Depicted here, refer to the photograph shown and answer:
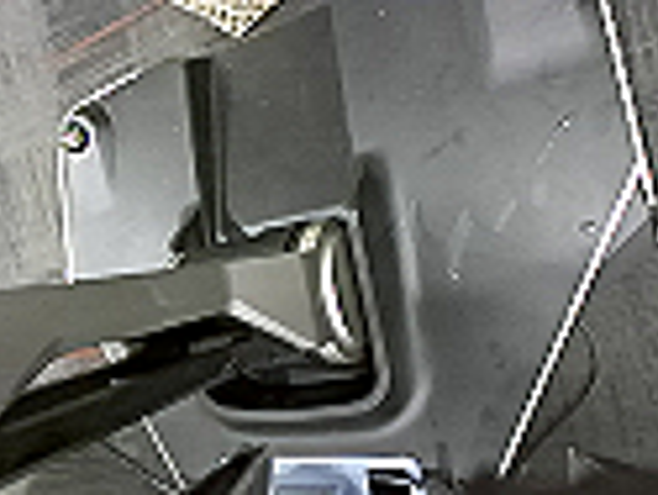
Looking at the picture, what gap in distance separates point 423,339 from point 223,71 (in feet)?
1.332

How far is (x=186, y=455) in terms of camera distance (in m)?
0.530

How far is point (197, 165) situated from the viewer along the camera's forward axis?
537 millimetres

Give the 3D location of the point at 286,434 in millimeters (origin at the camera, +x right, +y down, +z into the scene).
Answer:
(-43, 191, 468)

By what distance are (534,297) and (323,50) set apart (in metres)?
0.342

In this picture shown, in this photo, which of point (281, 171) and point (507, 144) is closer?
point (507, 144)

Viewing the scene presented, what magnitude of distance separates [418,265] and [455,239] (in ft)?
0.132

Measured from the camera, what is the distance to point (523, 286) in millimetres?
378

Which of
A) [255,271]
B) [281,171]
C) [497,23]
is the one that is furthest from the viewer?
[281,171]

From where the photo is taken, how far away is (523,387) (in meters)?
0.376

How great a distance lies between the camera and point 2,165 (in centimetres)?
109.6

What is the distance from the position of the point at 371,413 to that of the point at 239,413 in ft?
0.445

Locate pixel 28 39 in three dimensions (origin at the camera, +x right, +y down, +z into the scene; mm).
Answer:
(-655, -455, 1019)

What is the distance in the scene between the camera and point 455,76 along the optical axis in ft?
1.343

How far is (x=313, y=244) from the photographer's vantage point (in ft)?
1.221

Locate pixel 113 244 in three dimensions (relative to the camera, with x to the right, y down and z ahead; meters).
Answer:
(-0.271, -0.003, 0.585)

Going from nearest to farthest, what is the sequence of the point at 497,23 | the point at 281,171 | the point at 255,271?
the point at 255,271
the point at 497,23
the point at 281,171

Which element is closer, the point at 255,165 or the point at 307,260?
the point at 307,260

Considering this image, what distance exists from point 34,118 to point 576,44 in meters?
1.094

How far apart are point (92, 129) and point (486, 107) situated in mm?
482

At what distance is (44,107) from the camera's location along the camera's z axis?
1.022m

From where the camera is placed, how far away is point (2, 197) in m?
1.108

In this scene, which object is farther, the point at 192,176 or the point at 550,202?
the point at 192,176
